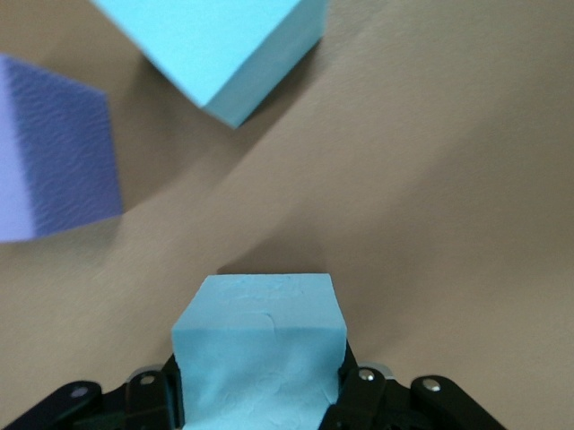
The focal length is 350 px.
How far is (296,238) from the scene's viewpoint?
6.85 inches

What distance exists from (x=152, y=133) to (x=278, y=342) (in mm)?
117

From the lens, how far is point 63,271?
18.2 centimetres

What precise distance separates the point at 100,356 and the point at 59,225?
0.095 metres

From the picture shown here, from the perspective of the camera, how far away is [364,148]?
6.54 inches

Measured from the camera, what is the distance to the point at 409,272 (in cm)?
17.4

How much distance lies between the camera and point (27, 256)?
0.594 ft

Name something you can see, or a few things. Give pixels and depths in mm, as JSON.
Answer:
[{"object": "light blue block", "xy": [261, 350], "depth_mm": 117}]

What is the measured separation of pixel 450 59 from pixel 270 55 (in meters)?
0.091

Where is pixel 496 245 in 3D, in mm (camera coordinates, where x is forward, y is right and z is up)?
(170, 103, -14)

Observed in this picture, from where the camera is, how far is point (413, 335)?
179 millimetres

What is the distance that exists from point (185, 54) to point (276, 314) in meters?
0.092

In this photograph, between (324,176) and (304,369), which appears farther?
(324,176)

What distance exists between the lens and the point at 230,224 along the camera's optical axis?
174 millimetres

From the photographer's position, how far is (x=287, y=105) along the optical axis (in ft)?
0.540

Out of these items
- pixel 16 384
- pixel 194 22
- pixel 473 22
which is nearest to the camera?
pixel 194 22

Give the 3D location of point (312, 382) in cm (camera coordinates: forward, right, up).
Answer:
(11.8, 0.8, -5.7)

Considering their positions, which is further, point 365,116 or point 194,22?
point 365,116
